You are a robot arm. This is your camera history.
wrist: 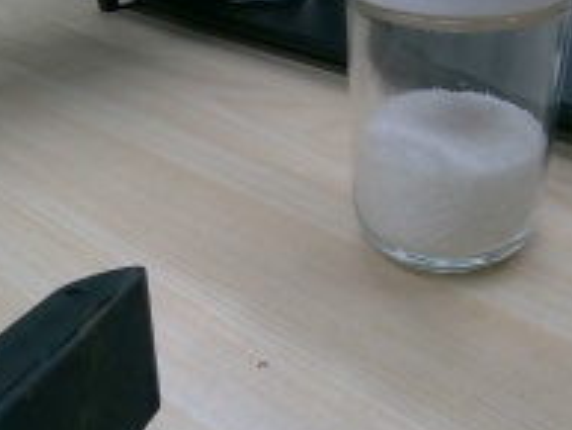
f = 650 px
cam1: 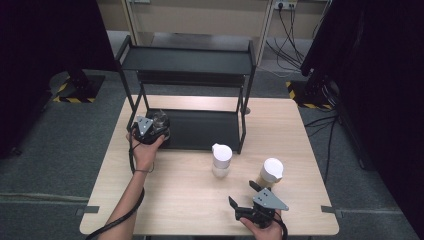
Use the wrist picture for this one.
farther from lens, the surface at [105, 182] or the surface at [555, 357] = The surface at [105, 182].
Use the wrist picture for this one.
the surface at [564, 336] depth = 16.9 cm.
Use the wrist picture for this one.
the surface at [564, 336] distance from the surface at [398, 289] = 5.0 cm.
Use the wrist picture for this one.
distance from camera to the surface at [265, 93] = 32.1 cm.
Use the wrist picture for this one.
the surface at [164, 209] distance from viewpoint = 24.1 cm.
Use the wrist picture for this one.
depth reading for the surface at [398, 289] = 19.3 cm.
